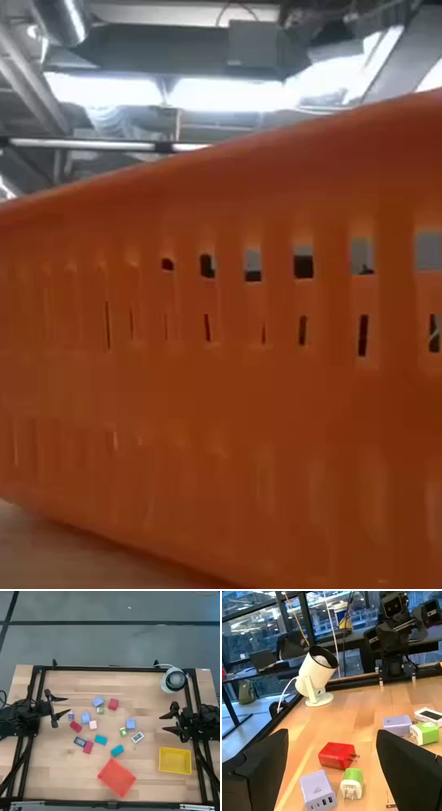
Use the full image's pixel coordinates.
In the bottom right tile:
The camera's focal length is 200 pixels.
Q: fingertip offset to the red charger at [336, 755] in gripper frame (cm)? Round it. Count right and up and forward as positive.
+3, -16, +21

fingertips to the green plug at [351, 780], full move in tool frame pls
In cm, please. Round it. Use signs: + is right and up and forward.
+5, -15, +14

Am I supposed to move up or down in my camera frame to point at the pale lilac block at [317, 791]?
down

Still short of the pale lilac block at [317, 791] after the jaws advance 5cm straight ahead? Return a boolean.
True

